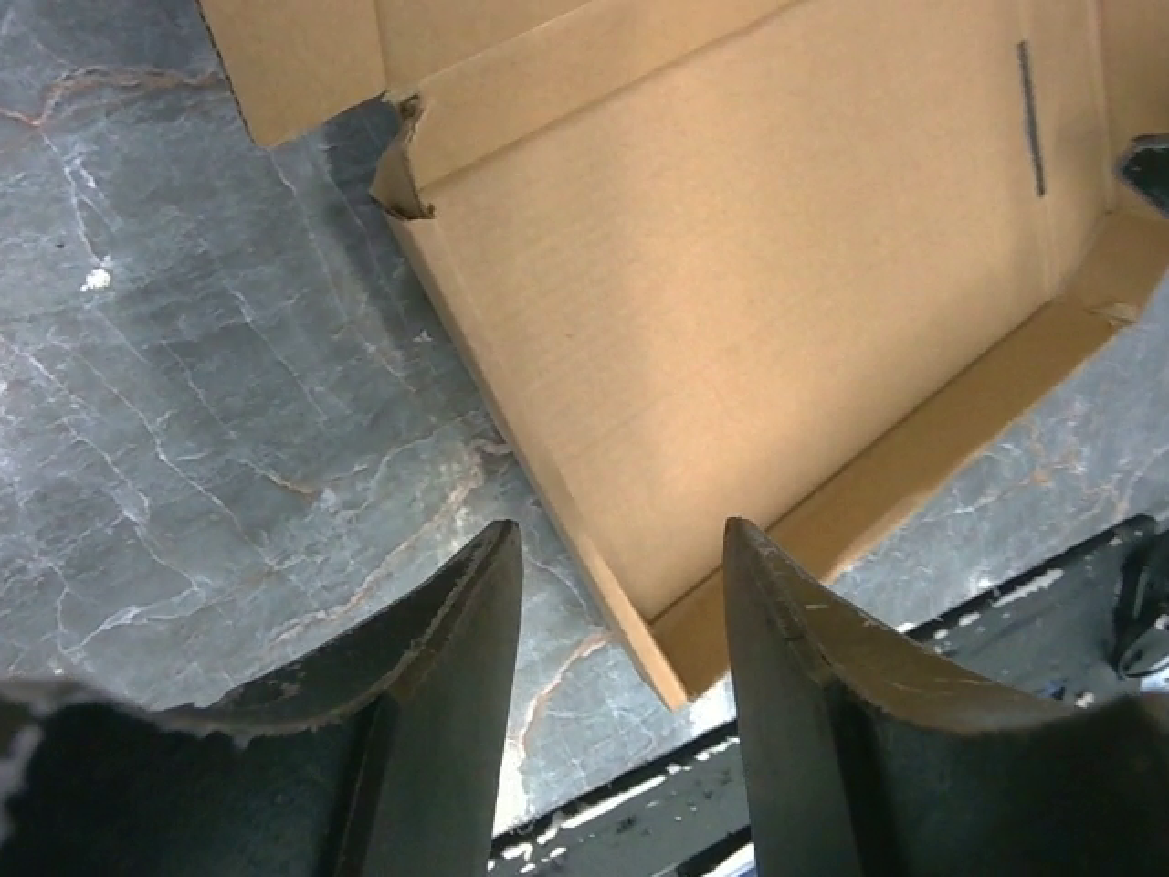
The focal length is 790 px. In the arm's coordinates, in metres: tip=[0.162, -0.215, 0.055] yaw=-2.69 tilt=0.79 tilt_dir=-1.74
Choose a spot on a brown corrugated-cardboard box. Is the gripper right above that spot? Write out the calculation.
Brown corrugated-cardboard box: pixel (780, 242)
Where the gripper would land: (543, 490)
Error right in the picture ≈ 0.077 m
Error up in the picture ≈ 0.053 m
Picture right, in the arm's axes = (cos(yaw), sin(yaw)) = (cos(-2.69), sin(-2.69)) = (-0.900, -0.436)
Picture up, in the arm's axes = (-sin(yaw), cos(yaw)) = (0.436, -0.900)
Move = error right · picture right + error up · picture up = 0.077 · (-0.900, -0.436) + 0.053 · (0.436, -0.900) = (-0.046, -0.081) m
New position = tip + move = (0.162, -0.215) + (-0.046, -0.081) = (0.116, -0.296) m
Distance to move = √((-0.046)² + (-0.081)²) = 0.093 m
Lined up (within 0.02 m)? 0.093 ≥ 0.02, so no
